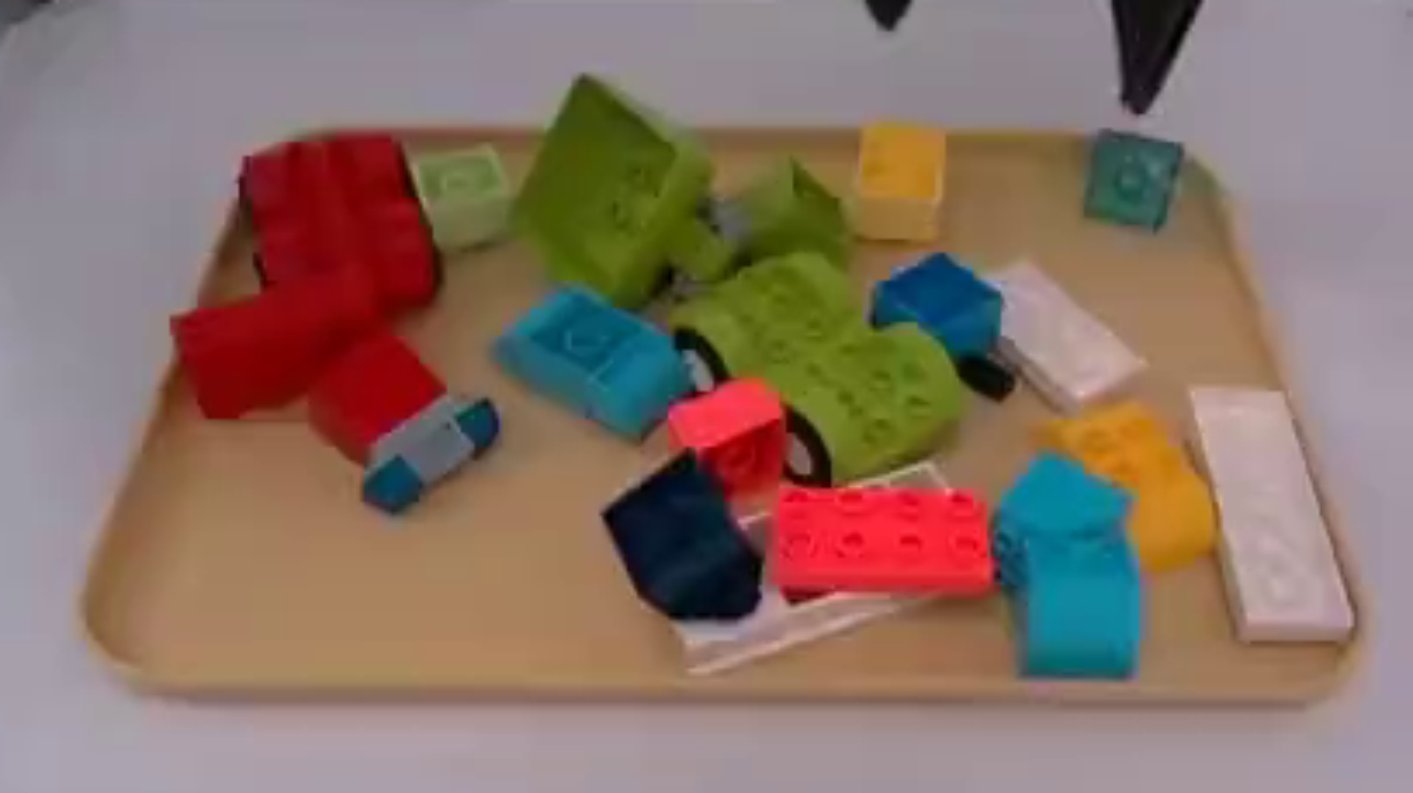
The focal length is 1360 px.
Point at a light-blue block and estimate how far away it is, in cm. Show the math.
Position in the image: (580, 348)
Edges: (573, 405), (621, 313)
Span in pixels = √((621 − 573)² + (405 − 313)²) = 104 px
Physical span ≈ 3.6 cm
Distance from the camera = focal length × physical span ÷ span in pixels = 1360 × 3.6 ÷ 104 = 47.1 cm
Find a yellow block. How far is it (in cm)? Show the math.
Position in the image: (1116, 444)
Edges: (1089, 412), (1199, 554)
Span in pixels = √((1199 − 1089)² + (554 − 412)²) = 180 px
Physical span ≈ 5.7 cm
Distance from the camera = focal length × physical span ÷ span in pixels = 1360 × 5.7 ÷ 180 = 43.1 cm
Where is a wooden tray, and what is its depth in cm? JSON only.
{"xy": [247, 580], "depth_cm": 41.2}
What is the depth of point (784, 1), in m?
0.639
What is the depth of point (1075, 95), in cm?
59.2
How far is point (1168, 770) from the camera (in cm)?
38.0
